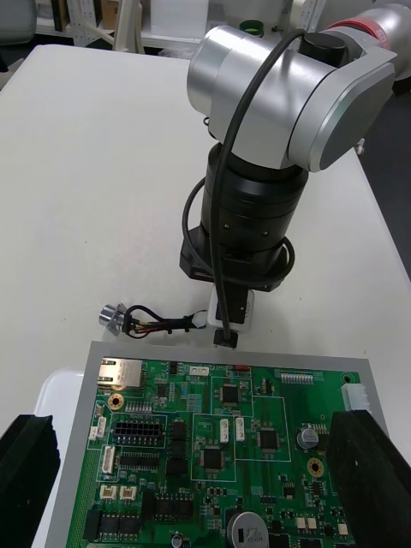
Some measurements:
Which is more close to camera, the surface at x=186, y=110 or the surface at x=167, y=437?
The surface at x=167, y=437

camera to the surface at x=385, y=216 distance pls
Round it.
Roughly 74 inches

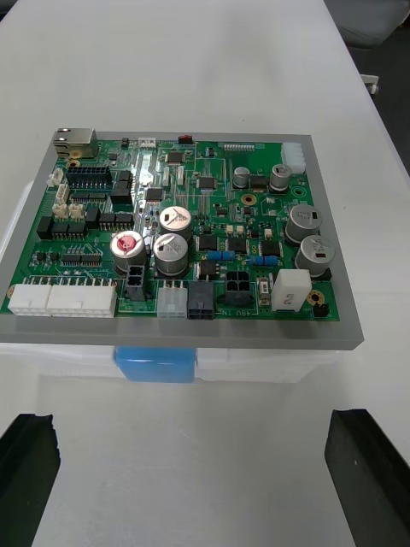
Which is more close to camera, the surface at x=180, y=477 or the surface at x=389, y=70?
The surface at x=180, y=477

camera to the surface at x=105, y=238 distance pls
Round it.
Roughly 8 inches

